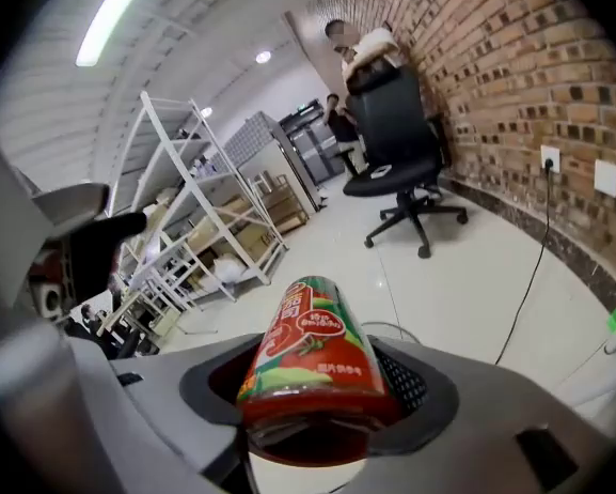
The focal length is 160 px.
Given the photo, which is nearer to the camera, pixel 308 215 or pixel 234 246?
pixel 234 246

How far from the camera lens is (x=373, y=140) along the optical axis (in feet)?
2.993

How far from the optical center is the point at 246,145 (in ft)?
7.167

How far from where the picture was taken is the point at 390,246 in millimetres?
957

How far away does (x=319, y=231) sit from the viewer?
181.8 cm

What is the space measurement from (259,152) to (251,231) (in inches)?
58.23

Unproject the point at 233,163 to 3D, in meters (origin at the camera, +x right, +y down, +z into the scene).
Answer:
(-1.236, -1.376, 2.379)

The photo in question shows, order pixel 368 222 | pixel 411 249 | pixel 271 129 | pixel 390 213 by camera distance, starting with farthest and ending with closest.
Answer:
pixel 271 129 → pixel 368 222 → pixel 390 213 → pixel 411 249

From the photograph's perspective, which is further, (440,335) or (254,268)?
(254,268)

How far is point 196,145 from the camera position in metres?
1.210

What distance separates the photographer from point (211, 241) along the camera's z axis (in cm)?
119.6

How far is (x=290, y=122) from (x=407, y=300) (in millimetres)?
6867

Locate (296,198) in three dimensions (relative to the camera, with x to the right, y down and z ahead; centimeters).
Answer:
(-18.2, -74.1, 240.8)

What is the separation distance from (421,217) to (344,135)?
203.4cm

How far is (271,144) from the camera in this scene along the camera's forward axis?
2094 mm

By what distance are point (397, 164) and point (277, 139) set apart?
1.950 m

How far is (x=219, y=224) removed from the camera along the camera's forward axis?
114.7cm

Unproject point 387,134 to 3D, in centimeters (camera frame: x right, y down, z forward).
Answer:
(48.2, -70.9, 82.3)

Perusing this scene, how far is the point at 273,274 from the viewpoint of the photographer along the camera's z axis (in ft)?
4.868

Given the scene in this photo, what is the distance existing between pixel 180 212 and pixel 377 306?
1.852 meters

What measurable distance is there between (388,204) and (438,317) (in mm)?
1274

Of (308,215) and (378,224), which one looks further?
(308,215)

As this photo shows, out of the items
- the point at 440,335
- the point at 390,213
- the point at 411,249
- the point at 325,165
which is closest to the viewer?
the point at 440,335
